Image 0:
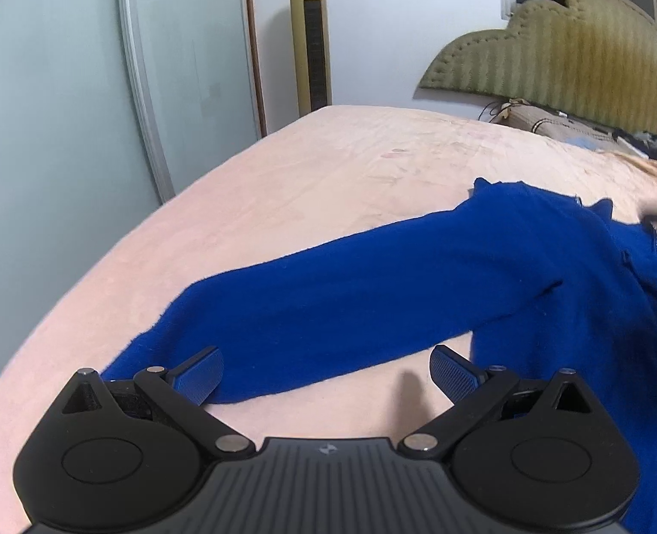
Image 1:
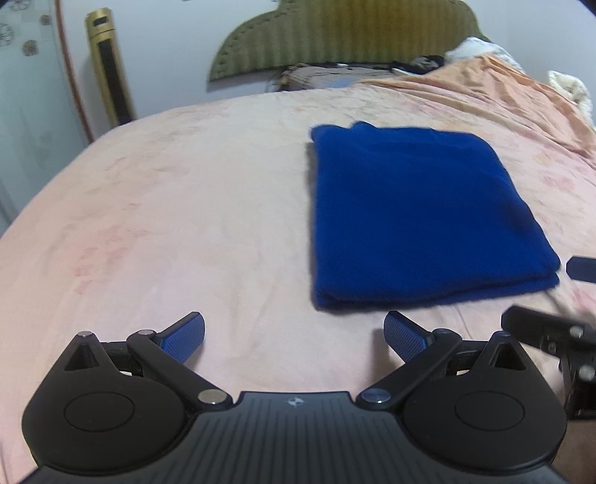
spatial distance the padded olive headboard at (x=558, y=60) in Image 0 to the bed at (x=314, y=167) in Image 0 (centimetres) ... 144.7
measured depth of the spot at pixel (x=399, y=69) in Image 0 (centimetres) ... 118.4
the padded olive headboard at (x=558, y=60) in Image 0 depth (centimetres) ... 92.5
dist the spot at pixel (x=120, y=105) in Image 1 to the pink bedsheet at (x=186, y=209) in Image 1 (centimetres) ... 109.5
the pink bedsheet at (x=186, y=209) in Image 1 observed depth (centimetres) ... 27.9
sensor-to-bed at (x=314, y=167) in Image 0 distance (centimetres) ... 36.9
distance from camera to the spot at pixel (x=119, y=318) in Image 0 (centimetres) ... 19.4
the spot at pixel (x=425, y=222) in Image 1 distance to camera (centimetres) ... 20.0
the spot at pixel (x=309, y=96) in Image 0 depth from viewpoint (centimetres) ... 109.6
